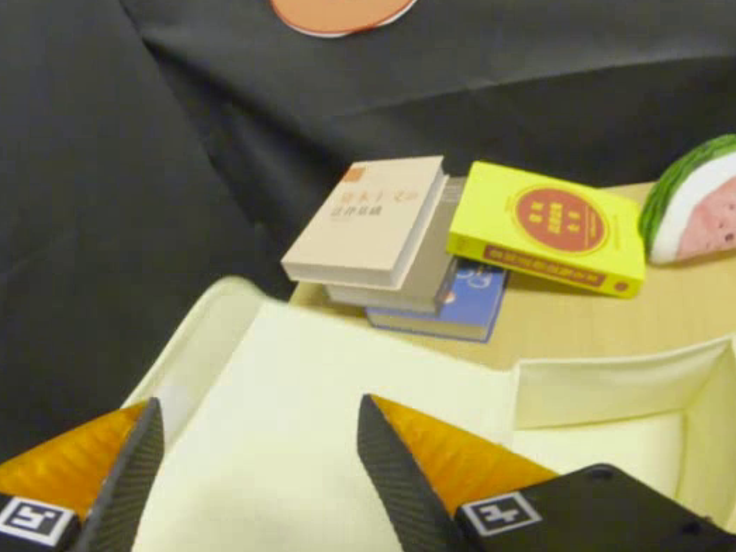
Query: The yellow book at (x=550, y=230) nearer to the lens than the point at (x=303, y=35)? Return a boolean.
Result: True
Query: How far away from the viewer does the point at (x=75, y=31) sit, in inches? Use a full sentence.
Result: Along the camera's viewing axis, the point at (x=75, y=31) is 24 in out.
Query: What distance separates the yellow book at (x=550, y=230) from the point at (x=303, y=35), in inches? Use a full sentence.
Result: The actual distance between the yellow book at (x=550, y=230) and the point at (x=303, y=35) is close to 24 in.
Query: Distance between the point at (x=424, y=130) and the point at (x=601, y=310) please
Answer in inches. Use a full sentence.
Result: The real-world distance between the point at (x=424, y=130) and the point at (x=601, y=310) is approximately 20 in.
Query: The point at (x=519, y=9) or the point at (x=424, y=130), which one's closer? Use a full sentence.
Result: From the camera's viewpoint, the closer of the point at (x=424, y=130) and the point at (x=519, y=9) is the point at (x=519, y=9).
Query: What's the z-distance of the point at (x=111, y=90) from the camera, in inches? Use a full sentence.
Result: The camera is separated from the point at (x=111, y=90) by 28 in.
